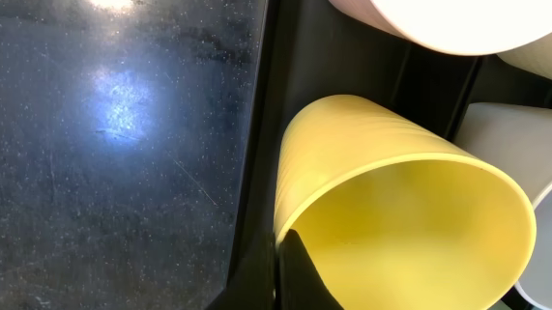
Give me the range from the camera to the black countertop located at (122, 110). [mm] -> about 161mm
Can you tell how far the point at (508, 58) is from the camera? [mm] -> about 158mm
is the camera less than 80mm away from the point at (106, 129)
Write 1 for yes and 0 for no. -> 0
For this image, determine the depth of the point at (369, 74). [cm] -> about 17.1cm
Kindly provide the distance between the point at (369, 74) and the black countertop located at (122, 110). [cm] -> about 13.3cm
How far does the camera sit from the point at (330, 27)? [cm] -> about 15.9cm
